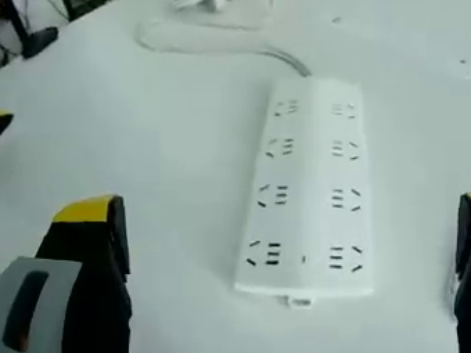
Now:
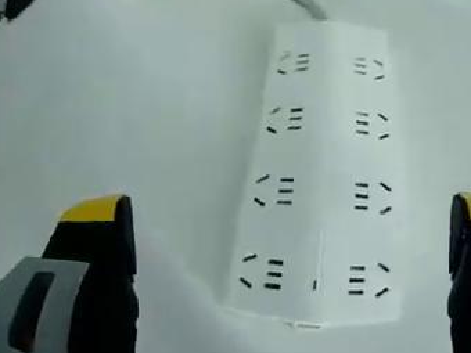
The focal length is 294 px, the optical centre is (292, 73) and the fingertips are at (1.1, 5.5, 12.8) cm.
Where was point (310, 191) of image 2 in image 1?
[300, 195]
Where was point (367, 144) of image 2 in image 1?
[341, 163]
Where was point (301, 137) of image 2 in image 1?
[292, 159]
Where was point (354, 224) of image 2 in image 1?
[332, 217]
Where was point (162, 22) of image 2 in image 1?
[177, 76]
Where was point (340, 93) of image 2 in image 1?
[321, 128]
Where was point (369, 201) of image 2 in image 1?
[343, 201]
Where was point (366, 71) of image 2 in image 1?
[341, 112]
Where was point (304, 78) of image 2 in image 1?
[293, 118]
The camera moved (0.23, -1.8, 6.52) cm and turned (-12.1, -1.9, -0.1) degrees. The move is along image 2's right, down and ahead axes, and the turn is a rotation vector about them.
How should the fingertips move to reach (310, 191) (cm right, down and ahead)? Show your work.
In image 1: (300, 195)
Lens distortion: small
With the camera's turn undone = (300, 195) rotated by (12.1, 1.9, 0.1) degrees = (309, 127)
Disparity in y = 127 − 191 = -64 px
Pixels from centre = 127 − 73 = 54 px
Depth = (focal length × move down − pixels from centre × move ahead) / disparity = (294 × (-1.8) − 54 × 6.52) / (-64) = (-529.2 − 352.08) / (-64) = -881.28 / (-64) = 13.8 cm
Right of the camera ≈ 0.9 cm
Down from the camera ≈ 5.9 cm
From the fingertips = (right, down, depth) − fingertips = (0.9, 5.9, 13.8) − (1.1, 5.5, 12.8) = (-0.2, 0.4, 1.0) cm
Between the fingers? maybe
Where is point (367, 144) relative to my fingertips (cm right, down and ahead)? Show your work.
In image 1: (341, 163)
Lens distortion: small
With the camera's turn undone = (341, 163) rotated by (12.1, 1.9, 0.1) degrees = (349, 99)
Disparity in y = 99 − 144 = -45 px
Pixels from centre = 99 − 73 = 26 px
Depth = (focal length × move down − pixels from centre × move ahead) / disparity = (294 × (-1.8) − 26 × 6.52) / (-45) = (-529.2 − 169.52) / (-45) = -698.72 / (-45) = 15.5 cm
Right of the camera ≈ 4.2 cm
Down from the camera ≈ 4.0 cm
From the fingertips = (right, down, depth) − fingertips = (4.2, 4.0, 15.5) − (1.1, 5.5, 12.8) = (3.1, -1.5, 2.7) cm
Between the fingers? no
